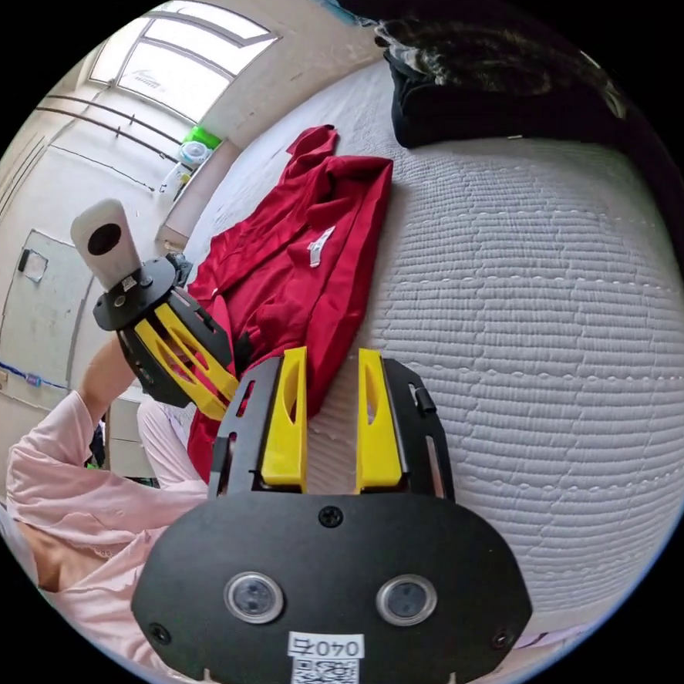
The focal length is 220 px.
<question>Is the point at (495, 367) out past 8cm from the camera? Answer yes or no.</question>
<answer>yes</answer>
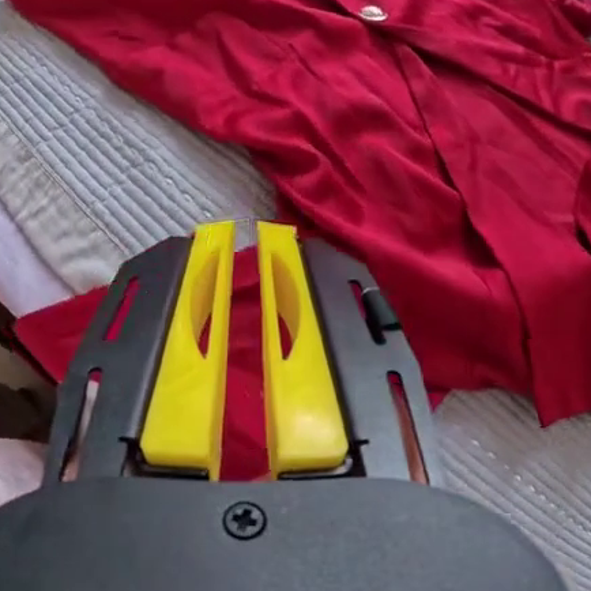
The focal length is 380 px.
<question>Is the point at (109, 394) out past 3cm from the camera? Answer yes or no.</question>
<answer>yes</answer>
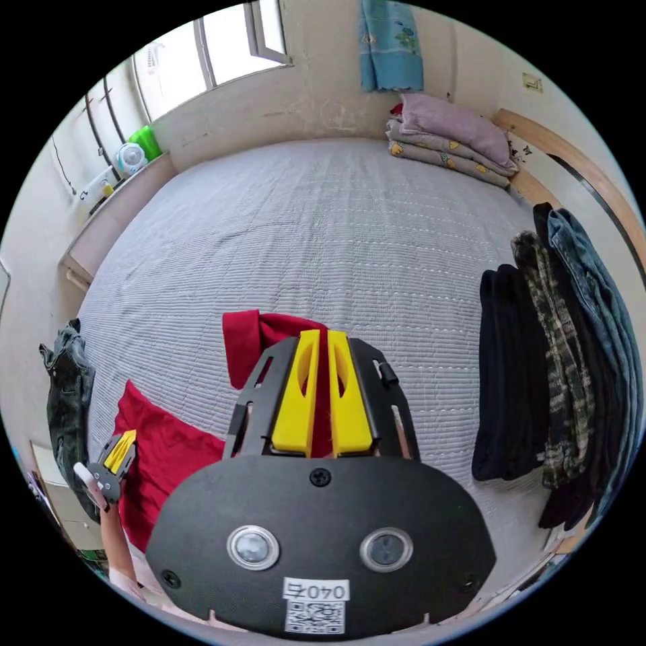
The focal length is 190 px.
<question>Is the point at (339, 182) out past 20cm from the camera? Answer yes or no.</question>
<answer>yes</answer>
